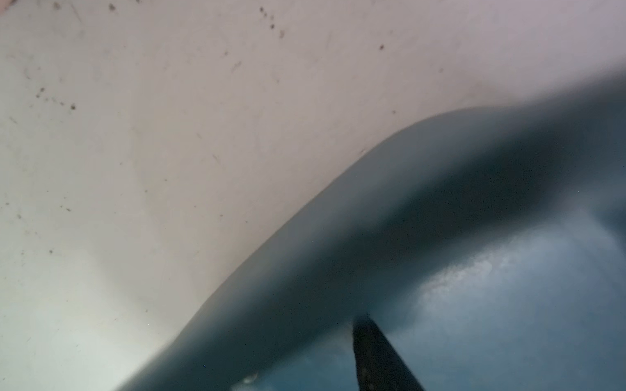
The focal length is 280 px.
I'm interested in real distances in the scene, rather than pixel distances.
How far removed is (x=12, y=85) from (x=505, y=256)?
171 millimetres

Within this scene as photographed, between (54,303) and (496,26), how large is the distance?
0.20 meters

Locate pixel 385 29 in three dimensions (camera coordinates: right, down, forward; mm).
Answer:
(18, -40, 70)

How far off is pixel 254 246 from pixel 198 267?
2.6 centimetres

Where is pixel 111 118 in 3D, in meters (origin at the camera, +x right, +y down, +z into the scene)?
(-0.069, -0.025, 0.088)

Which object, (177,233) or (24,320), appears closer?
(177,233)

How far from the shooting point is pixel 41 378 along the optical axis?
0.15m

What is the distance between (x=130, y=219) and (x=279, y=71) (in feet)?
0.25

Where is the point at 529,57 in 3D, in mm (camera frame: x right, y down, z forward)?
(52, -31, 68)

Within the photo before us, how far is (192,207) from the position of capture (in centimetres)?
9.6

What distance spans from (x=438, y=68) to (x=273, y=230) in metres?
0.07

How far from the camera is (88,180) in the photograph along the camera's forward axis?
3.86 inches

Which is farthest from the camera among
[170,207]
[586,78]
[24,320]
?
[24,320]

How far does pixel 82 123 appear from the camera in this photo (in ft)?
0.30

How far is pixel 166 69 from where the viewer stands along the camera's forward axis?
8.0 cm

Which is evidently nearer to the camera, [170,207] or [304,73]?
[304,73]

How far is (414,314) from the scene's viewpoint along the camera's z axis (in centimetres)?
9.7

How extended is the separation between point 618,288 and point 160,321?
15.7 centimetres

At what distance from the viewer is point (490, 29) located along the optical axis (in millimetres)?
67

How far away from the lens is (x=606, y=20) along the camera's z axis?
0.06 meters

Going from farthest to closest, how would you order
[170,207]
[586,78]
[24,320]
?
[24,320] → [170,207] → [586,78]

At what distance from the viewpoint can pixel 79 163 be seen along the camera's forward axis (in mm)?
96

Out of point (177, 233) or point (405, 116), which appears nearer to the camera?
point (405, 116)
